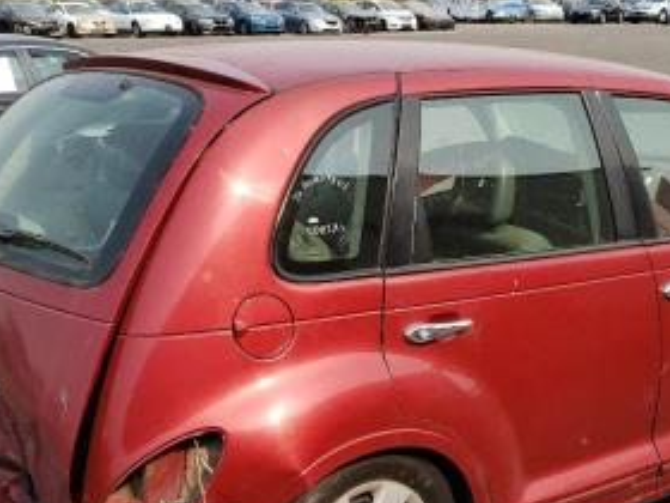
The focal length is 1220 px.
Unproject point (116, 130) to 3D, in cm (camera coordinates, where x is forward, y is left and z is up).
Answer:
(350, 62, 34)

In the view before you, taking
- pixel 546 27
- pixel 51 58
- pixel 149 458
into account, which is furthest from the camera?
pixel 546 27

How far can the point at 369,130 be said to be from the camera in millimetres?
3388

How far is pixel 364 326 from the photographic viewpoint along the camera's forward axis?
321cm

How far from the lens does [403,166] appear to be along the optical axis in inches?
134

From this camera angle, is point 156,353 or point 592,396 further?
point 592,396

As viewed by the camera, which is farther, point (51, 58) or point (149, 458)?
point (51, 58)

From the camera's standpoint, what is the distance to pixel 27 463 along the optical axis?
10.5ft

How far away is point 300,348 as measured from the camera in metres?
3.12

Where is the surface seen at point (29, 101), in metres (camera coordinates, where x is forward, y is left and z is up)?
(4.02, 0.98, 0.48)

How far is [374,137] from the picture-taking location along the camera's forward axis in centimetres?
339

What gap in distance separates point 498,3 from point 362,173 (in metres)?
59.9

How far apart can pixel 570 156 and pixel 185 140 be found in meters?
1.26

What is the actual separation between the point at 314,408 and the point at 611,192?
1.34 meters

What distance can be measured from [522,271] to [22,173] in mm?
1523

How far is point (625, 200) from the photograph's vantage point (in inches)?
152

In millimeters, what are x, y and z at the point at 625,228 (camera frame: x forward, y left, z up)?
(3822, -920, 72)

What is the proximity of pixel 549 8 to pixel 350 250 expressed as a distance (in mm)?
60922

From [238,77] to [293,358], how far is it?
81cm

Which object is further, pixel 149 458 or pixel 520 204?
pixel 520 204

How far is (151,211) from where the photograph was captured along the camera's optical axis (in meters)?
3.13

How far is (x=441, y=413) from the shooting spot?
3314mm

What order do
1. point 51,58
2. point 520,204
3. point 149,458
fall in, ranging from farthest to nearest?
point 51,58 > point 520,204 > point 149,458
